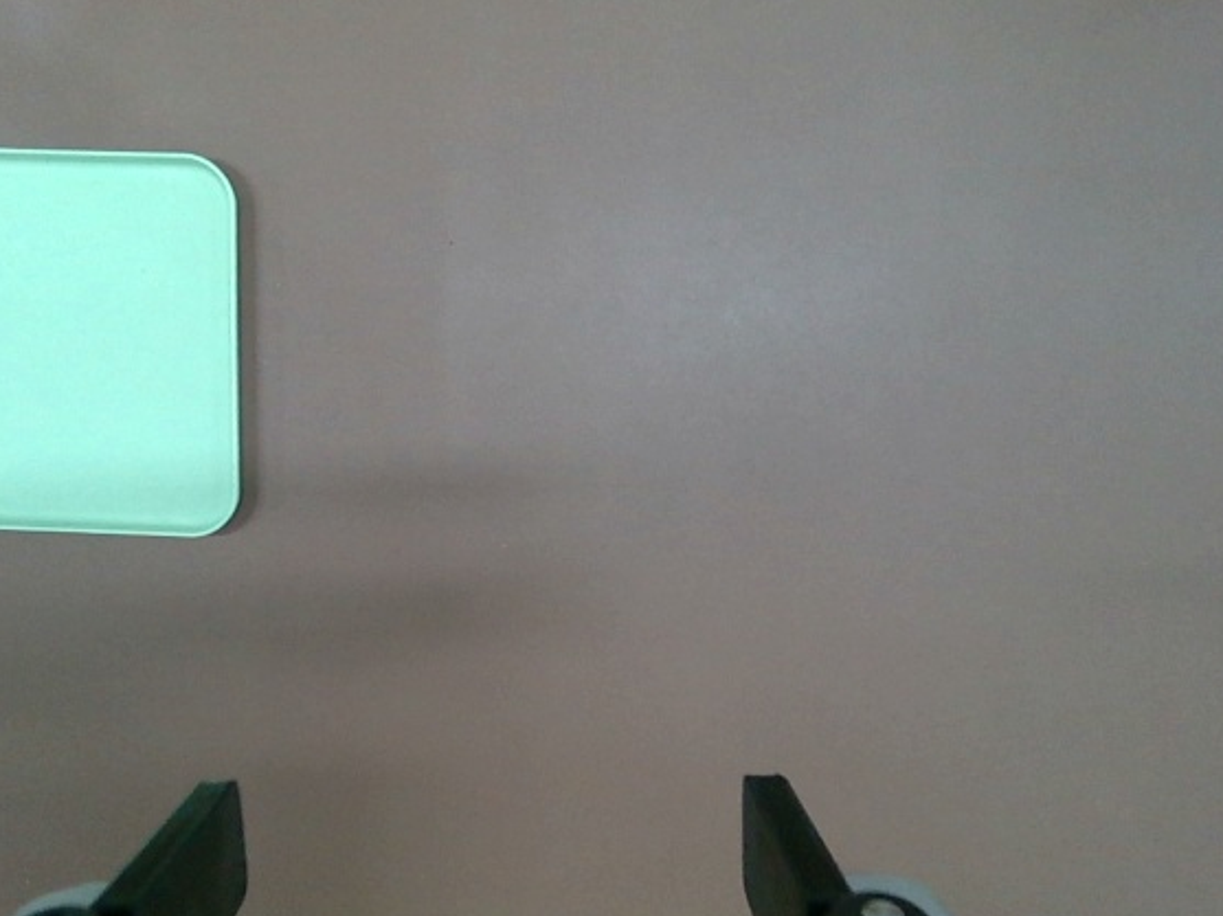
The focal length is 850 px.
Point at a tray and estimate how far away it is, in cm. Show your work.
Location: (40, 299)
Opposite edges: (40, 152), (40, 528)
Size in pixels = 528 - 152 = 376 px
Actual size ≈ 26.5 cm
Distance from the camera = focal length × actual size / size in pixels = 850 × 26.5 / 376 = 59.9 cm
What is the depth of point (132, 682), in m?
0.635
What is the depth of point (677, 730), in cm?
63.0
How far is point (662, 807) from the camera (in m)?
0.638
